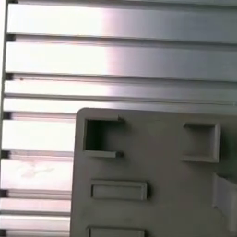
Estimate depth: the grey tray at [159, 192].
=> 0.362 m
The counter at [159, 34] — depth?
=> 0.382 m
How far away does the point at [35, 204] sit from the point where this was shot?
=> 0.385 m
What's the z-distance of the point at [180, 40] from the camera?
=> 0.379 m
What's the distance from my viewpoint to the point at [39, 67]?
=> 0.395 m
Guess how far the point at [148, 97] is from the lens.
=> 0.379 m
